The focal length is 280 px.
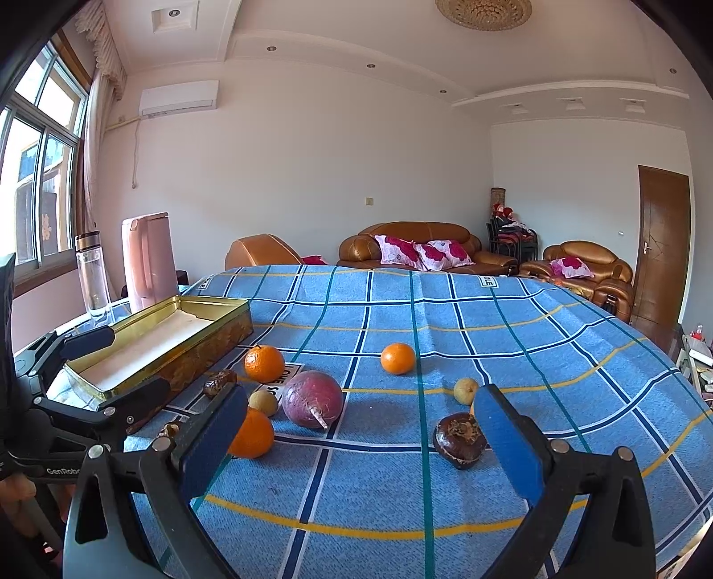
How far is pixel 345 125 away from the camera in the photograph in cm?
256.0

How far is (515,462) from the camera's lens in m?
0.066

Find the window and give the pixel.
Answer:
(40, 177)

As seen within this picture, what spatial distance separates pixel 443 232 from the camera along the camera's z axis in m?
3.241

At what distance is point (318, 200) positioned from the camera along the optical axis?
2.689 m

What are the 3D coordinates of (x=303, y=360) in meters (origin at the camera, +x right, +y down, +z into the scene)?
(-0.071, 0.068, 0.338)

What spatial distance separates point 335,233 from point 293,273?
7.969 feet

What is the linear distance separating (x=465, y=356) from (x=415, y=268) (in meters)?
2.261

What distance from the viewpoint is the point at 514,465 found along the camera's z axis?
0.218 feet

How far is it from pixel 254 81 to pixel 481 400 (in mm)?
3135

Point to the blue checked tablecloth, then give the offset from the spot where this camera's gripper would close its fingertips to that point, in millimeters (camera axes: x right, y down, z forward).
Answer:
(445, 311), offset (145, -27, 321)

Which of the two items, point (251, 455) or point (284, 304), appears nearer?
point (251, 455)

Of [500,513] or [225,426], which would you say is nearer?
[225,426]

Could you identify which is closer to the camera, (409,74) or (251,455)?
(251,455)

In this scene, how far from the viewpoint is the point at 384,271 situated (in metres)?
0.536

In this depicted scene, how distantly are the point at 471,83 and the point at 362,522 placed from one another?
13.499 ft

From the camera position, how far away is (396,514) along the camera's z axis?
0.454 ft

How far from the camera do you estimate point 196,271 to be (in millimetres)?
2274

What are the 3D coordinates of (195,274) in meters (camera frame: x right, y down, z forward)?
(-1.572, -0.312, 2.275)
